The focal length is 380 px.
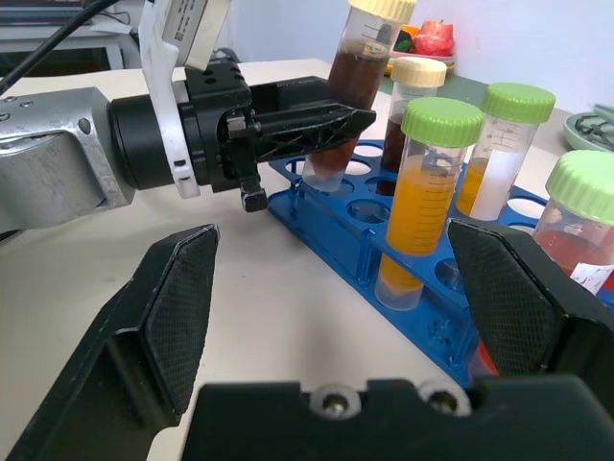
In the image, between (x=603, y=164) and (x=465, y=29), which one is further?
(x=465, y=29)

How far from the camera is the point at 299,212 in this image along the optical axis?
0.877 ft

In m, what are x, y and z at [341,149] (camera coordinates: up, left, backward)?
(0.048, -0.023, -0.224)

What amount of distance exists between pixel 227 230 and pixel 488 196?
6.91 inches

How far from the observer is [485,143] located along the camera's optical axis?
0.681ft

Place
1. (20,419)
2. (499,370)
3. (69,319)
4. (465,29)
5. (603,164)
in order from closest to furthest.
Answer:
(499,370) < (603,164) < (20,419) < (69,319) < (465,29)

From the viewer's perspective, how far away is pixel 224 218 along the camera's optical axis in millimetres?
291

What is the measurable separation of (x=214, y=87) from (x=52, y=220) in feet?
0.322

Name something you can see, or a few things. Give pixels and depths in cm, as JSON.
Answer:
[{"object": "pale cap", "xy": [418, 72], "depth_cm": 22.8}]

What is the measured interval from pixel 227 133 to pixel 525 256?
14.5 centimetres

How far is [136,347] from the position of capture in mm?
61

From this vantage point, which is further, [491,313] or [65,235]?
[65,235]

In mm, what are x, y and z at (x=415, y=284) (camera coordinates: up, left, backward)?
(-30, -63, -208)

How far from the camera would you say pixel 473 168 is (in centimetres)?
22.1

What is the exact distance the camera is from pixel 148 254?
0.252 feet

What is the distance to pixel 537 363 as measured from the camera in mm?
66

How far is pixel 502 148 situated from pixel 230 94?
5.71 inches

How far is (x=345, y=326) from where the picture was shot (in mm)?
213
